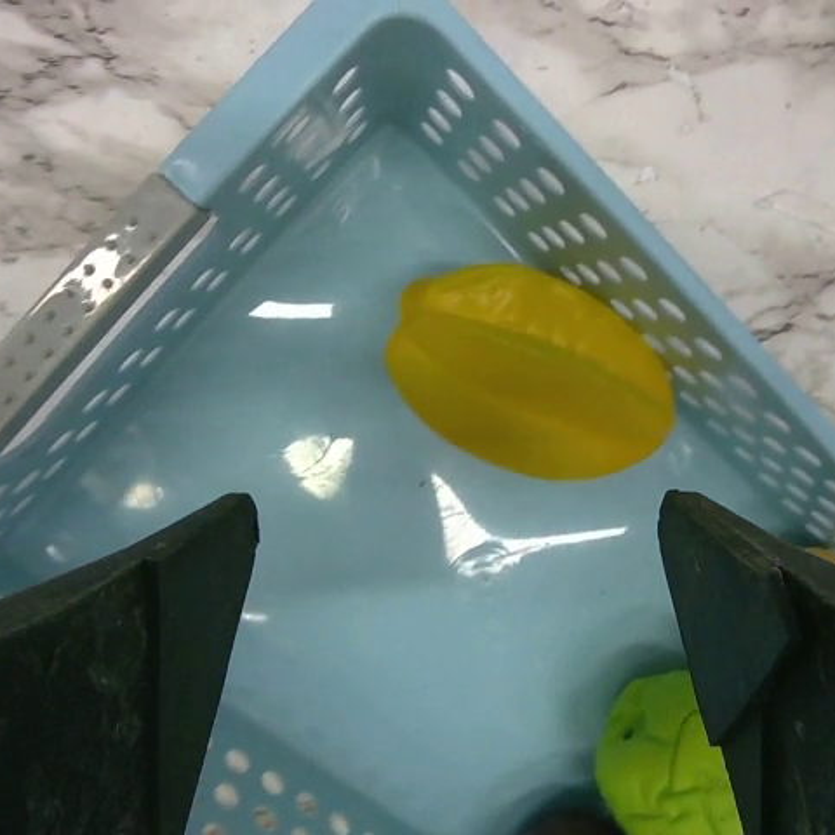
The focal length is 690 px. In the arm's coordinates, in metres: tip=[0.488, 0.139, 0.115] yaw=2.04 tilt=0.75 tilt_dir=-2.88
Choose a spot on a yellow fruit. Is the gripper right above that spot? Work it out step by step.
Yellow fruit: at (507, 357)
Where the gripper would land: (415, 436)
Gap right in the image ~ 0.022 m
Gap up in the image ~ 0.029 m
Image right, in the arm's axes = (cos(yaw), sin(yaw)) = (cos(2.04), sin(2.04)) = (-0.452, 0.892)
Image up, in the arm's axes = (-sin(yaw), cos(yaw)) = (-0.892, -0.452)
Move = gap right * image right + gap up * image up = 0.022 * (-0.452, 0.892) + 0.029 * (-0.892, -0.452) = (-0.036, 0.007) m
New position = tip + move = (0.488, 0.139) + (-0.036, 0.007) = (0.452, 0.146) m
Length of the move = sqrt((-0.036)**2 + 0.007**2) = 0.037 m
Lined up (within 0.02 m)? 0.037 >= 0.02, so no
